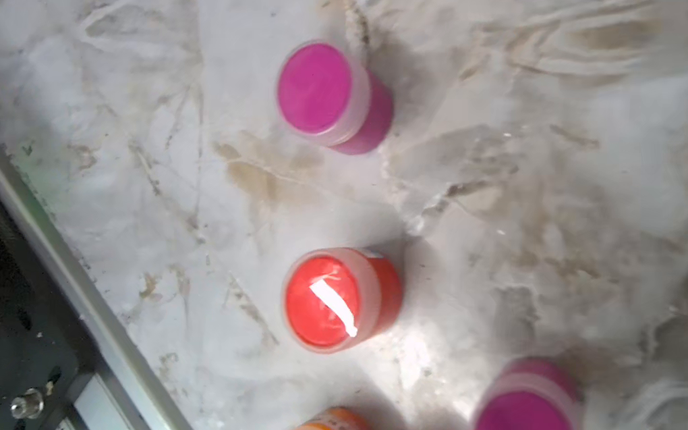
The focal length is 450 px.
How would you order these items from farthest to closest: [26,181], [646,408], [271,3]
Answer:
1. [26,181]
2. [271,3]
3. [646,408]

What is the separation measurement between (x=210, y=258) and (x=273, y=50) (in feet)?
0.307

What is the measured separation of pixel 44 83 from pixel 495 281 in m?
0.268

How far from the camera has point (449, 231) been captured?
17.2cm

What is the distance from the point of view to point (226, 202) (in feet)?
0.738

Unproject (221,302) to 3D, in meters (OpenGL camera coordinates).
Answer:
(-0.053, -0.037, -0.222)

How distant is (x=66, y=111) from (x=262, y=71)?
0.125 m

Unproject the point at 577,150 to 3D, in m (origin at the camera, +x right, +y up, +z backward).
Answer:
(0.084, 0.022, -0.150)

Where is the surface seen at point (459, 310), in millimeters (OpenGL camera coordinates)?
(45, -34, -168)

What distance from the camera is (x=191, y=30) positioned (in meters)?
0.242

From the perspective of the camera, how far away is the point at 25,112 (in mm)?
297

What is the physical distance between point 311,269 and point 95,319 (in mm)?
151

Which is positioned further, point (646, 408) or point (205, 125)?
point (205, 125)

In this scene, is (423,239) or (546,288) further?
(423,239)

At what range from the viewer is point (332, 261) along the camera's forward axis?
0.158 meters

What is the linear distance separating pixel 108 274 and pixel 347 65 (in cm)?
16.9

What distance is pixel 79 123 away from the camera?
0.903 feet

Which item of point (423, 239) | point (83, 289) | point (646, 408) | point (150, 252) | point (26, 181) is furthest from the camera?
point (26, 181)

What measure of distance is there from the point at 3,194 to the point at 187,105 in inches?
5.18

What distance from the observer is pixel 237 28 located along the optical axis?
9.00 inches

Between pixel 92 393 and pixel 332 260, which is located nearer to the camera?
pixel 332 260

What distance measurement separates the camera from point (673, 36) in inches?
5.38

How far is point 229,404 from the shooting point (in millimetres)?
216
